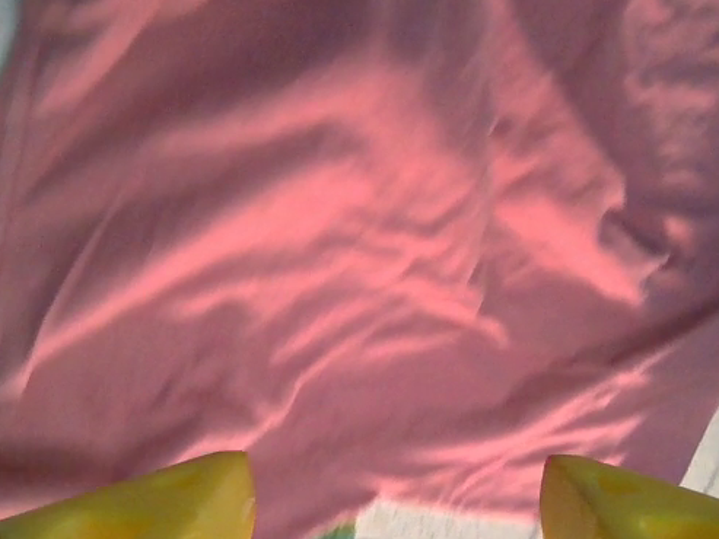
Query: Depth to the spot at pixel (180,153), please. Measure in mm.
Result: 228 millimetres
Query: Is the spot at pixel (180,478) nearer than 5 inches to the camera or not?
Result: yes
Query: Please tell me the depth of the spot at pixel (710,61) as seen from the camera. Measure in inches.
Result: 14 inches
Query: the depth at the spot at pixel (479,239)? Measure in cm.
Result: 32 centimetres
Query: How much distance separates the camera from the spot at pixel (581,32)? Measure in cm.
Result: 30 centimetres
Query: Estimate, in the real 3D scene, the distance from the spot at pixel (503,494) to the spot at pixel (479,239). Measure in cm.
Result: 20 centimetres
